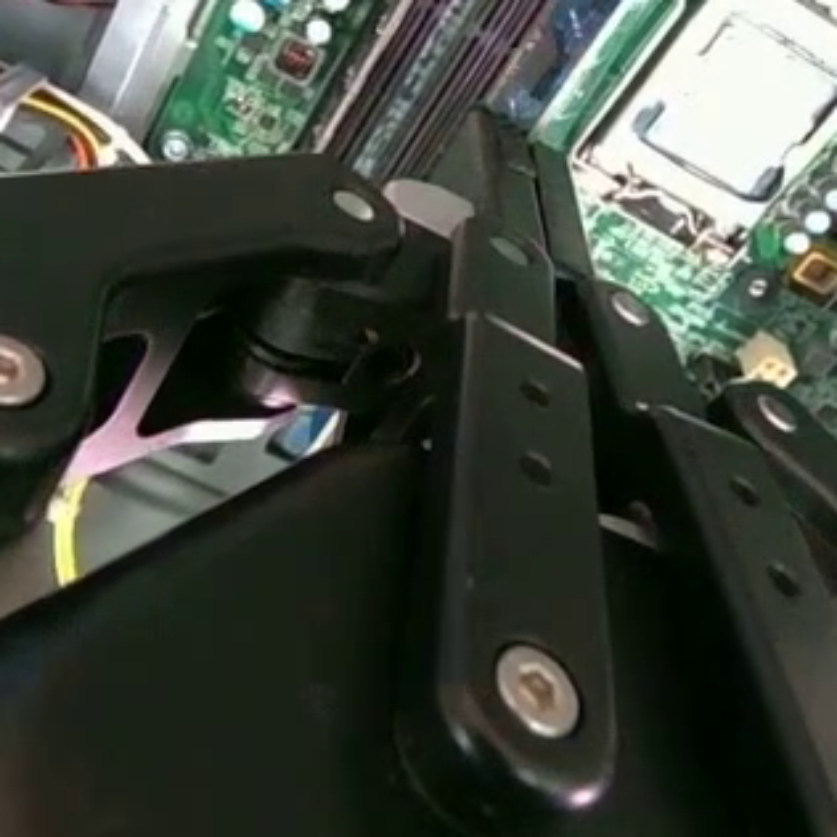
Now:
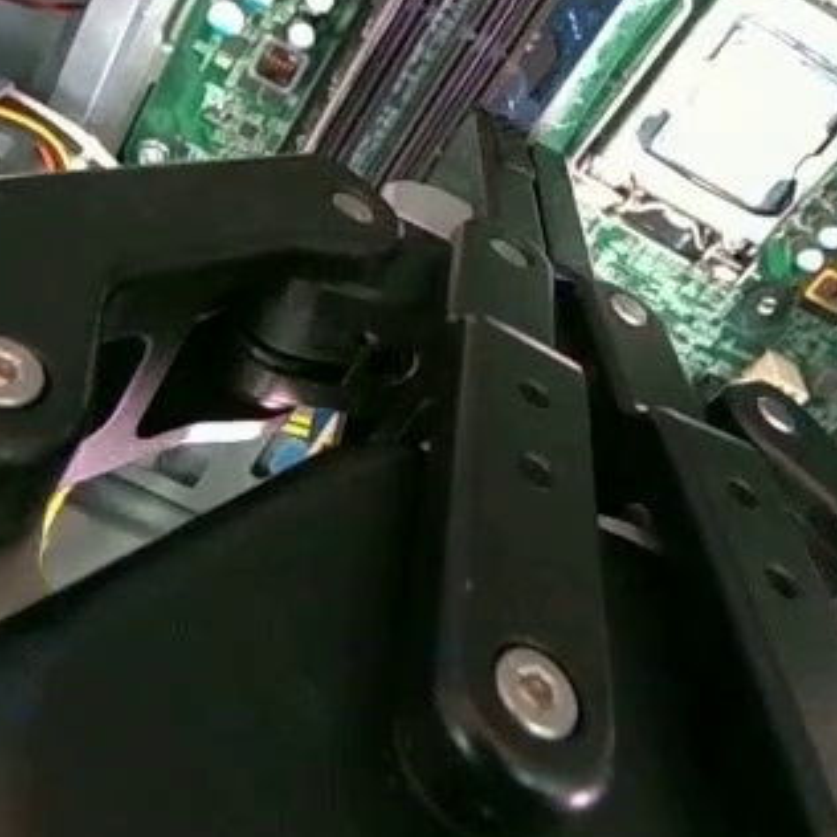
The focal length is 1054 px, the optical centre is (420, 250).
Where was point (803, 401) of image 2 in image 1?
[794, 381]
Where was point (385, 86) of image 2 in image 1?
[397, 79]
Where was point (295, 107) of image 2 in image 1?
[311, 99]
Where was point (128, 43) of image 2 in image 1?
[154, 39]
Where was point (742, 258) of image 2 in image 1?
[734, 242]
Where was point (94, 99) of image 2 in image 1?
[120, 92]
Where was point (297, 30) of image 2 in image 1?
[315, 27]
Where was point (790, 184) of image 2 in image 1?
[778, 171]
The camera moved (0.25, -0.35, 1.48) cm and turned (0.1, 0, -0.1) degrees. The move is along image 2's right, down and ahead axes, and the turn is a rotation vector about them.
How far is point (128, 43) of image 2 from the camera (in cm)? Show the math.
Same point in image 1: (154, 39)
Lens distortion: small
With the camera's turn undone = (154, 39) rotated by (-0.1, 0, 0.1) degrees = (154, 40)
Shift in x = 154 − 128 = 26 px
Pixels from centre = 154 − 420 = -266 px
Depth = (focal length × move right − pixels from centre × move ahead) ÷ shift = (1054 × 0.25 − (-266) × 1.48) ÷ 26 = (263.5 − (-393.68)) ÷ 26 = 657.18 ÷ 26 = 25.3 cm
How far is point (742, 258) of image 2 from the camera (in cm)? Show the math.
Same point in image 1: (734, 242)
Lens distortion: small
With the camera's turn undone = (734, 242) rotated by (-0.1, 0, 0.1) degrees = (734, 244)
Shift in y = 244 − 258 = -14 px
Pixels from centre = 244 − 250 = -6 px
Depth = (focal length × move down − pixels from centre × move ahead) ÷ shift = (1054 × (-0.35) − (-6) × 1.48) ÷ (-14) = (-368.9 − (-8.88)) ÷ (-14) = -360.02 ÷ (-14) = 25.7 cm
